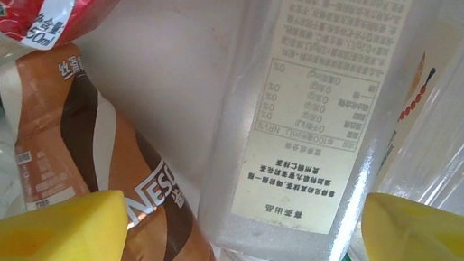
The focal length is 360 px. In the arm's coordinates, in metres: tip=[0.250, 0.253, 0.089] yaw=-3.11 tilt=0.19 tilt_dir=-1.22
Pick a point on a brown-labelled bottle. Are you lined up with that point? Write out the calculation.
Brown-labelled bottle: pixel (78, 149)
Where the gripper would land: (249, 177)
Gap right in the image ≈ -0.063 m
Gap up in the image ≈ 0.000 m
Image right, in the arm's axes = (cos(yaw), sin(yaw)) = (cos(-3.11), sin(-3.11)) = (-1.000, -0.032)
Image up, in the arm's axes = (-sin(yaw), cos(yaw)) = (0.032, -1.000)
Move = gap right · image right + gap up · image up = -0.063 · (-1.000, -0.032) + 0.000 · (0.032, -1.000) = (0.063, 0.002) m
Goal = tip + move = (0.250, 0.253) + (0.063, 0.002) = (0.313, 0.255) m
Length of the move = √(0.063² + 0.002²) = 0.063 m
Lined up (within 0.02 m)? 0.063 ≥ 0.02, so no
